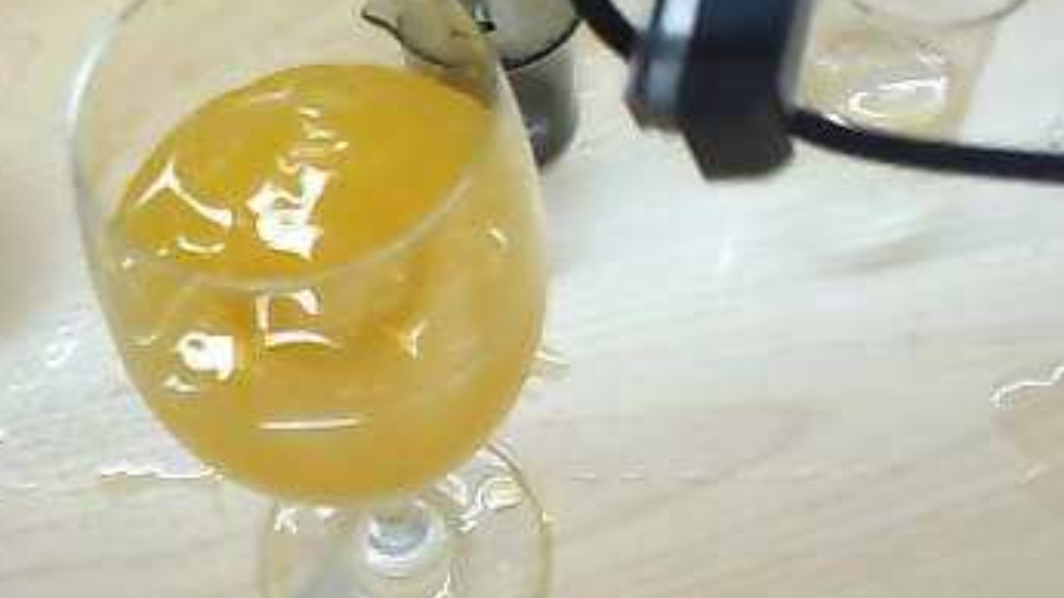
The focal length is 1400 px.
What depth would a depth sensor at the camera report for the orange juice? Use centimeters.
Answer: 22.2 centimeters.
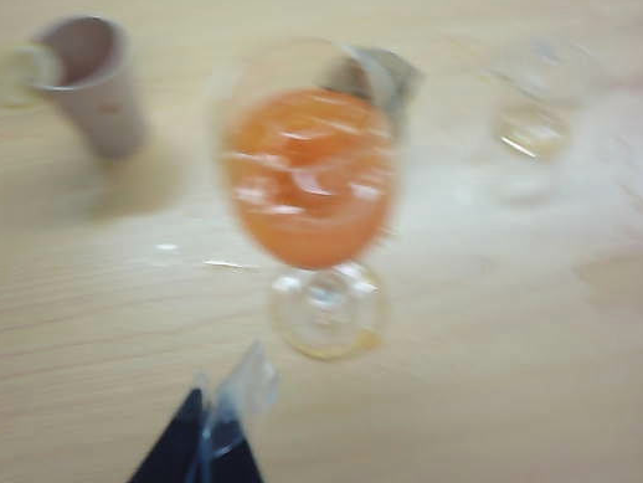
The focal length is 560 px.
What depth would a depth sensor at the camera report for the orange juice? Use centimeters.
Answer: 23.0 centimeters.
